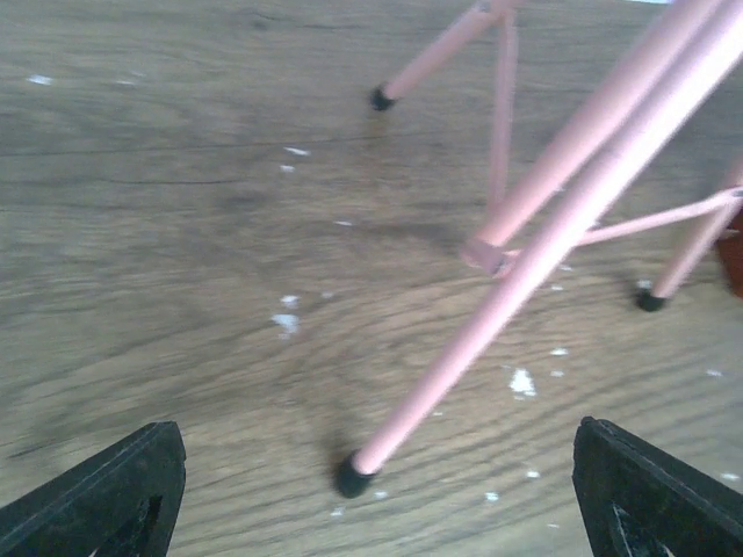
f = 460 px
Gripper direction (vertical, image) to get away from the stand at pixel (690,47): down.
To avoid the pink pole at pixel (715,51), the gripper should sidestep left.
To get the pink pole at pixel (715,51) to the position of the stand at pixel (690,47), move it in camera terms 5 mm to the left, 2 mm up and 2 mm forward.
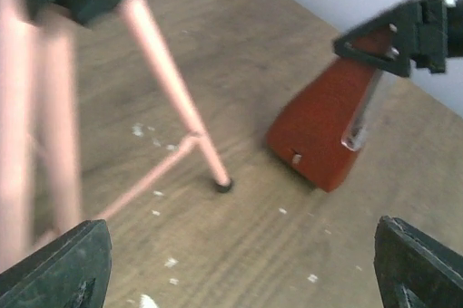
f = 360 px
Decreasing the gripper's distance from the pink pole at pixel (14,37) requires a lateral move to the left.
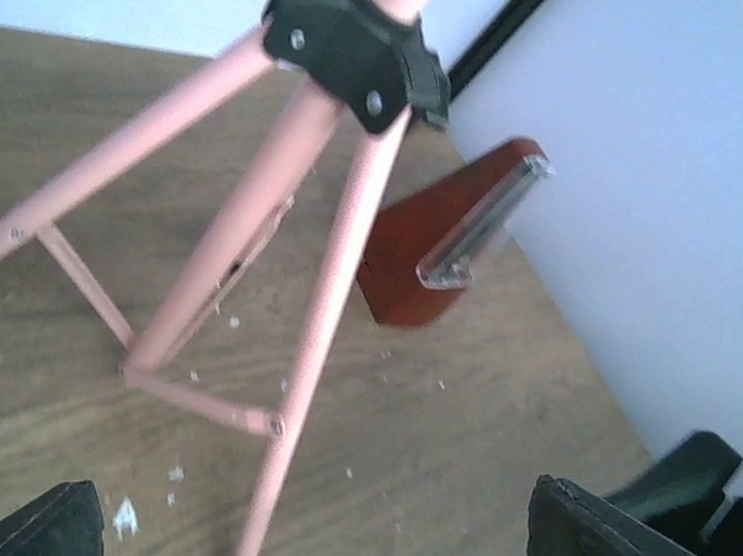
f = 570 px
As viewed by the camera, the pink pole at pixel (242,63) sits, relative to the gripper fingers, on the left.
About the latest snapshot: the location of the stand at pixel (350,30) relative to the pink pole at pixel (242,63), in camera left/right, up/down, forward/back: 35 mm to the right, 4 mm up and 13 mm back
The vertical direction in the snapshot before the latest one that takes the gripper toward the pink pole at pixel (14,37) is up.
